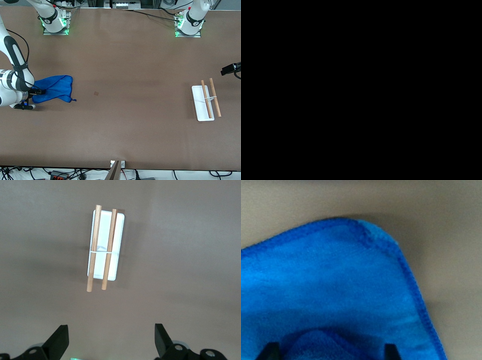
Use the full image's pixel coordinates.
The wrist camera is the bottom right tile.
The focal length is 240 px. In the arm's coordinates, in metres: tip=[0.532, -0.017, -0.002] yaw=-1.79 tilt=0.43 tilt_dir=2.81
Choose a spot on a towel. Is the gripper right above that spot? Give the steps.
Towel: pixel (304, 285)
Going straight down, the gripper lands at: (333, 353)
Offset right in the image ≈ -0.013 m
Offset up in the image ≈ 0.059 m
Image right, in the arm's axes = (cos(yaw), sin(yaw)) = (cos(-1.79), sin(-1.79)) = (-0.217, -0.976)
Image up, in the arm's axes = (-sin(yaw), cos(yaw)) = (0.976, -0.217)
Move = offset right × image right + offset up × image up = -0.013 × (-0.217, -0.976) + 0.059 × (0.976, -0.217) = (0.060, 0.000) m
Goal = tip + move = (0.532, -0.017) + (0.060, 0.000) = (0.592, -0.017) m
Distance to move = √(0.060² + 0.000²) = 0.060 m
Lined up (within 0.02 m)? 0.060 ≥ 0.02, so no
